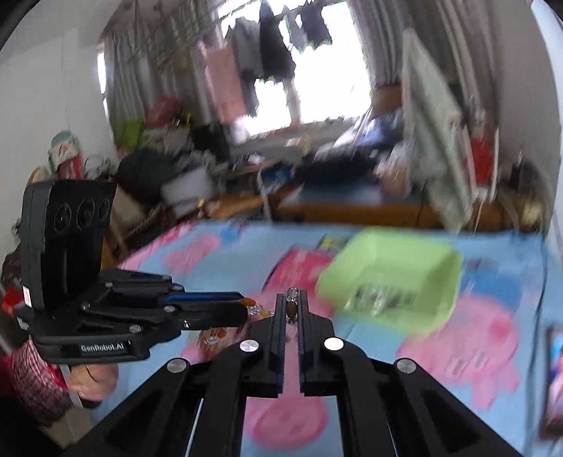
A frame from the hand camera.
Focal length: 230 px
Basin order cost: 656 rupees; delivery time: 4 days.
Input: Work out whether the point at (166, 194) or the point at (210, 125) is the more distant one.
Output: The point at (210, 125)
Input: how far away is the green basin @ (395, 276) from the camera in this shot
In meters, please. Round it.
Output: Roughly 0.3 m
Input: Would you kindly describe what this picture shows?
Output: A black gripper reaches over a blue and pink patterned sheet with a light green basin on it, in a cluttered room with clothes hanging by a bright window.
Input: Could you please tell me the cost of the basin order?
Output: 656 rupees
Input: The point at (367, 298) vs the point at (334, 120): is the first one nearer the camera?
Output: Yep
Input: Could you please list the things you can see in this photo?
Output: I can see a black gripper, a light green basin, a blue and pink patterned sheet, a person's hand, a window, curtains and hanging clothes.
